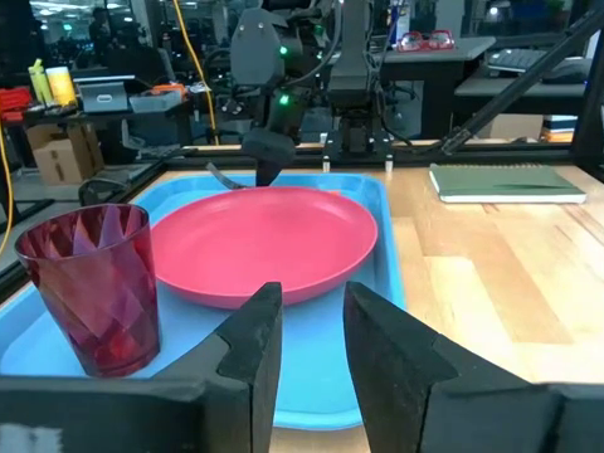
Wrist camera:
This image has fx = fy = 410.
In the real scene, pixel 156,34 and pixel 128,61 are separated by 109.2 cm, point to point.
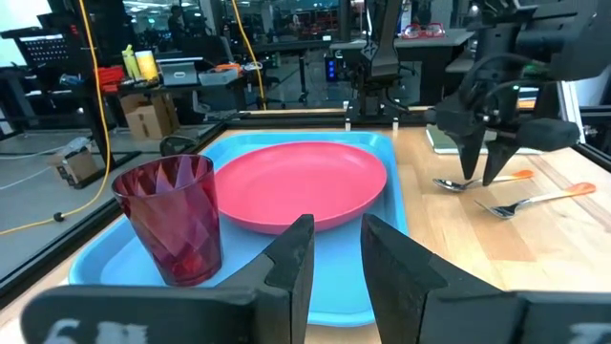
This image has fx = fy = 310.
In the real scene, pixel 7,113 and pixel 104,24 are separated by 286.2 cm, point to point.
